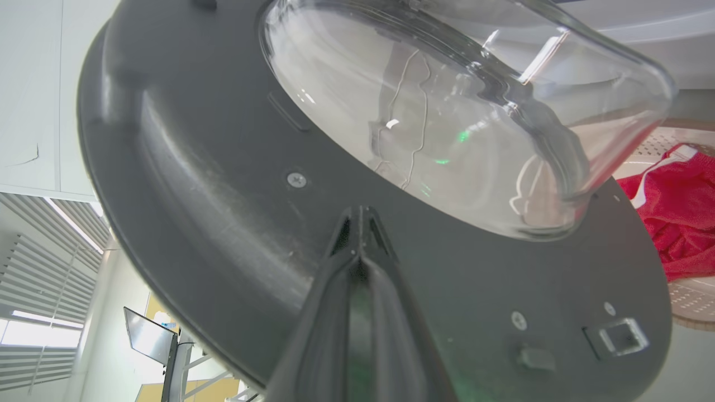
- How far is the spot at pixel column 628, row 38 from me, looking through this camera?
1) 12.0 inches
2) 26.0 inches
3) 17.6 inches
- 1
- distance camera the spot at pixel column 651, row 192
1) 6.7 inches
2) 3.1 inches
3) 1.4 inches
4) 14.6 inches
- 4
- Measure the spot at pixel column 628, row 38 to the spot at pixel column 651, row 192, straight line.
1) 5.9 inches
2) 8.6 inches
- 2
